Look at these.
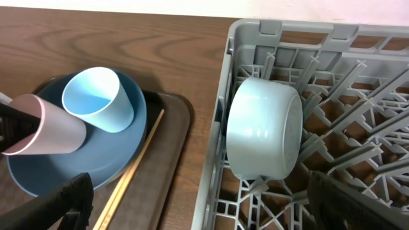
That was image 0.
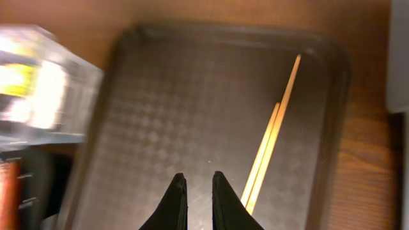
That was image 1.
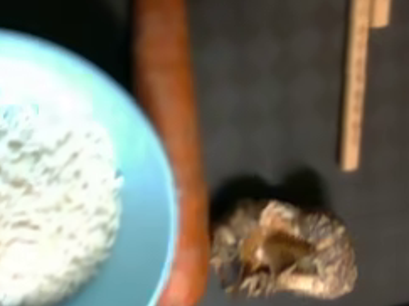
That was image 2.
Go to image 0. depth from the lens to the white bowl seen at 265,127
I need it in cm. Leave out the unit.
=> 18.2
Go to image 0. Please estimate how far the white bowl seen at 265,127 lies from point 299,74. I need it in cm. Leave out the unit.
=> 19.7
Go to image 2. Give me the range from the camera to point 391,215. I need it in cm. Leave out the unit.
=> 25.4
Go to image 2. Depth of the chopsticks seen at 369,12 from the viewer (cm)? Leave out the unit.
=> 22.6
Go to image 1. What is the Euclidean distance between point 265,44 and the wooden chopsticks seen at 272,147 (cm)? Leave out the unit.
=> 12.0
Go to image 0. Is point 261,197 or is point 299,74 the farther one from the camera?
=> point 299,74
